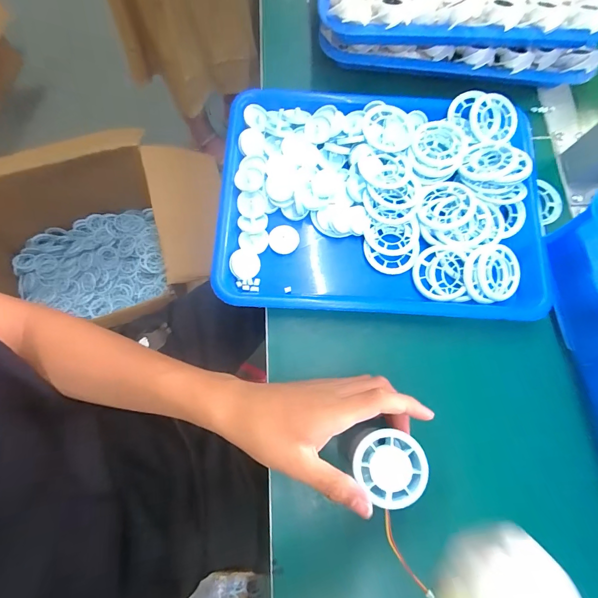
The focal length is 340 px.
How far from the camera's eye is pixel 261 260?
362mm

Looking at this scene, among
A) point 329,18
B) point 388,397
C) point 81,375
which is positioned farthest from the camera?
point 329,18

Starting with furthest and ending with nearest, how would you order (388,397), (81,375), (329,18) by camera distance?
(329,18) → (81,375) → (388,397)

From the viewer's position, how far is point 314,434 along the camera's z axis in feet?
0.86

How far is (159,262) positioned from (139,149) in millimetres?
326

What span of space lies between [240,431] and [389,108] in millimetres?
367

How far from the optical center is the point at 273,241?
0.36 metres

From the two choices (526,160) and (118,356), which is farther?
(526,160)

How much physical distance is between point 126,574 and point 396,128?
541 millimetres

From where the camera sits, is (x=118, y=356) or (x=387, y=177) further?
(x=387, y=177)

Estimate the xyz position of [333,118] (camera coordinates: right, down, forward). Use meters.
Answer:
(0.038, -0.202, 0.387)

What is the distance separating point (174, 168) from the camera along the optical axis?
735mm

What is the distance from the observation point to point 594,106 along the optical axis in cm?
41.5

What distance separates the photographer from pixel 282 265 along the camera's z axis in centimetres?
36.2

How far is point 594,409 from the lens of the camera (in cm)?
33.4

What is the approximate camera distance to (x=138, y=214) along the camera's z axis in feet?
3.29

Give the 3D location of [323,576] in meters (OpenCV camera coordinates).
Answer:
(0.026, 0.294, 0.365)

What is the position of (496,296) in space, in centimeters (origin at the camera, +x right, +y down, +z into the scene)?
(20.2, -0.3, 35.3)

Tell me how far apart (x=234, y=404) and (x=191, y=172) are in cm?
61.0

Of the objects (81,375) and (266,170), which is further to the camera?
(266,170)

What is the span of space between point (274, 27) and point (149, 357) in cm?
56.4

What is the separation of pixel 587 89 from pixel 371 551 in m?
0.59

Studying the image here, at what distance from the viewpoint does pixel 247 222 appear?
1.215 ft
